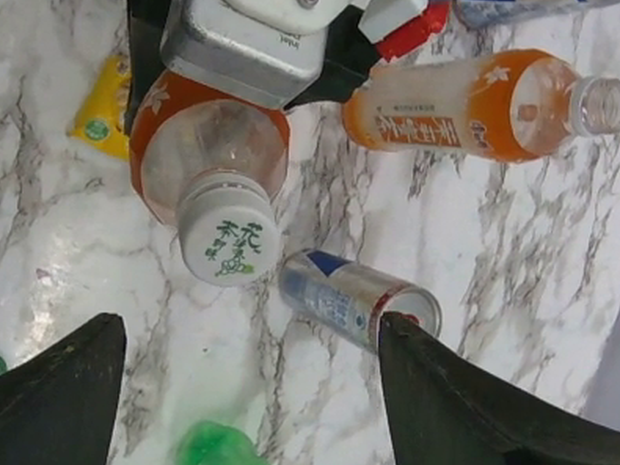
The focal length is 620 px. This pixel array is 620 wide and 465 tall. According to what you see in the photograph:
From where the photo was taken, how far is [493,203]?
23.03 inches

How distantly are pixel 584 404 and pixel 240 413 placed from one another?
0.42 metres

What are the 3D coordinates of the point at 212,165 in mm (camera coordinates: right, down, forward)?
(-33, -22, 204)

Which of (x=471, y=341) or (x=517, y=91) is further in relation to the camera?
(x=471, y=341)

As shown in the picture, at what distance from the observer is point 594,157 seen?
641mm

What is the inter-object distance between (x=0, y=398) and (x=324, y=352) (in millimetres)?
441

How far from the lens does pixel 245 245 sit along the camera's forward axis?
0.593 ft

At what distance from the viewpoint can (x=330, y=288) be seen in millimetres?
423

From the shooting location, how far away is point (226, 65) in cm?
16.7

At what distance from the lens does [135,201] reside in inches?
16.72

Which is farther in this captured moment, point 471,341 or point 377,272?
point 471,341

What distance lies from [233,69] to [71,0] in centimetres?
27.3

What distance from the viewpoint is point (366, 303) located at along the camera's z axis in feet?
1.26

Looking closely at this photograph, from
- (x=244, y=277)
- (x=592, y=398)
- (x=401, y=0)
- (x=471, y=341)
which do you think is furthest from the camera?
(x=592, y=398)

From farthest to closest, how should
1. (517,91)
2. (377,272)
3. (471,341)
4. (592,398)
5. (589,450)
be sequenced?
(592,398)
(471,341)
(377,272)
(517,91)
(589,450)

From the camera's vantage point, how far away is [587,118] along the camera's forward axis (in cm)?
31.5

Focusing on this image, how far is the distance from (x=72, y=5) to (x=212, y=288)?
0.22 m

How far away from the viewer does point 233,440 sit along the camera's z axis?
45.7 cm

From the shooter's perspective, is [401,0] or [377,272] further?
[377,272]

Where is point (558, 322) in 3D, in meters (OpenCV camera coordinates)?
(0.258, 0.094, 0.654)

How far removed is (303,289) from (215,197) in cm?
27.7

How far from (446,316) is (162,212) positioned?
0.41 metres

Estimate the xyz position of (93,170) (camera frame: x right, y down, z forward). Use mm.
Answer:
(-146, -42, 408)
